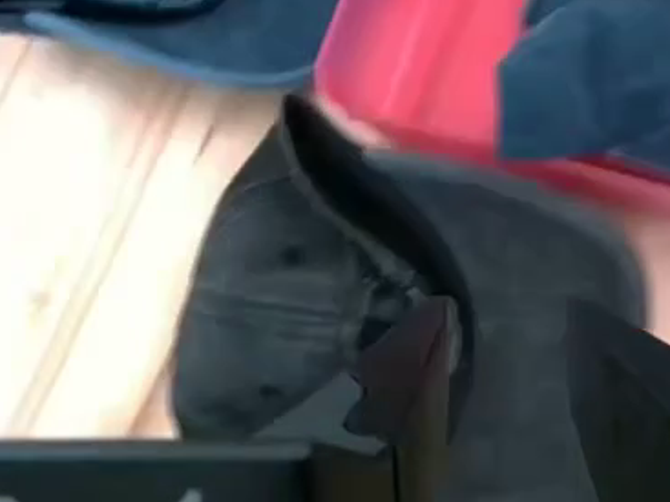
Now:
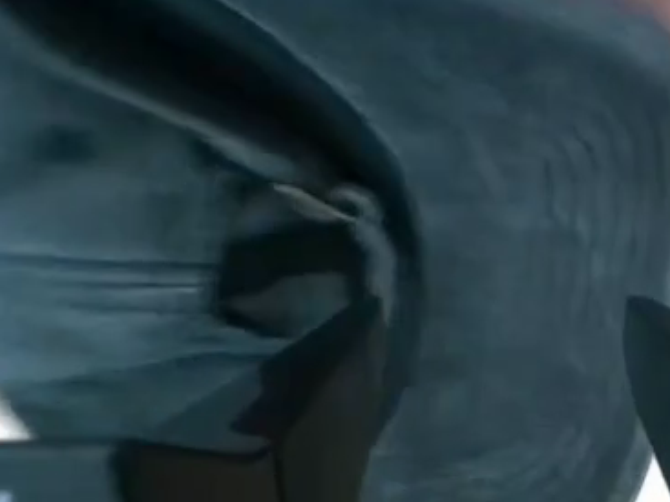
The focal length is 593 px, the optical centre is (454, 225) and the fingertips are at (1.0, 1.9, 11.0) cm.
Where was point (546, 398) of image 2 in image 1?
[542, 462]
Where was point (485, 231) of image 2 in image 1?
[513, 336]
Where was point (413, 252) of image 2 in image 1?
[470, 344]
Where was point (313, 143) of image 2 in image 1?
[427, 271]
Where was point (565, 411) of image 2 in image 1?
[554, 472]
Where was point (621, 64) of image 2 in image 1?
[593, 243]
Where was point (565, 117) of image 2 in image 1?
[562, 268]
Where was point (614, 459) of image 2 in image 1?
out of view
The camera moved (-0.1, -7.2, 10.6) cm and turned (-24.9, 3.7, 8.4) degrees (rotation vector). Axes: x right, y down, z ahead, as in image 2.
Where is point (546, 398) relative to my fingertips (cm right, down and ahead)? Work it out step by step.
In image 1: (542, 462)
Lens distortion: small
With the camera's turn undone = (542, 462) rotated by (24.9, -3.7, -8.4) degrees = (511, 181)
Shift in y = 181 - 398 = -217 px
Pixels from centre = 181 - 225 = -44 px
Depth = (focal length * move down - pixels from centre * move ahead) / shift = (593 * (-7.2) - (-44) * 10.6) / (-217) = (-4269.6 - (-466.4)) / (-217) = -3803.2 / (-217) = 17.5 cm
Right of the camera = (x - centre x) * depth / focal length = (546 - 454) * 17.5 / 593 = 2.7 cm
Down from the camera = (y - centre y) * depth / focal length = (398 - 225) * 17.5 / 593 = 5.1 cm
From the fingertips = (right, down, depth) - fingertips = (2.7, 5.1, 17.5) - (1.0, 1.9, 11.0) = (1.7, 3.2, 6.5) cm
Would the fingertips close on that exact spot? no
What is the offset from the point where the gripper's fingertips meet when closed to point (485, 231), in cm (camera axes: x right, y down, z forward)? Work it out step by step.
In image 1: (513, 336)
Lens distortion: small
With the camera's turn undone = (513, 336) rotated by (24.9, -3.7, -8.4) degrees = (471, 68)
Shift in y = 68 - 231 = -163 px
Pixels from centre = 68 - 225 = -157 px
Depth = (focal length * move down - pixels from centre * move ahead) / shift = (593 * (-7.2) - (-157) * 10.6) / (-163) = (-4269.6 - (-1664.2)) / (-163) = -2605.4 / (-163) = 16.0 cm
Right of the camera = (x - centre x) * depth / focal length = (485 - 454) * 16.0 / 593 = 0.8 cm
Down from the camera = (y - centre y) * depth / focal length = (231 - 225) * 16.0 / 593 = 0.2 cm
From the fingertips = (right, down, depth) - fingertips = (0.8, 0.2, 16.0) - (1.0, 1.9, 11.0) = (-0.2, -1.7, 5.0) cm
Would the fingertips close on that exact spot? no
